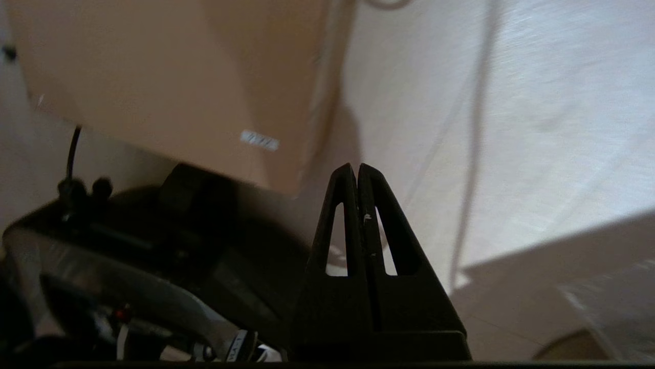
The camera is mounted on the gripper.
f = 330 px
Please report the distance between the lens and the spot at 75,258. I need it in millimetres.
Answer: Roughly 379 mm.
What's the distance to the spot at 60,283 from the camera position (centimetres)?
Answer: Roughly 41.0 cm.
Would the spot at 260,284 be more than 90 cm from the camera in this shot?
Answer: No.
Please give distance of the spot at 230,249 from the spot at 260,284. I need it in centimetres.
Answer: Roughly 6.0 cm.
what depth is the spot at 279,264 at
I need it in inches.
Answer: Roughly 22.1 in.
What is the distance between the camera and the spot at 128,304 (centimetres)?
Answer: Roughly 39.4 cm.
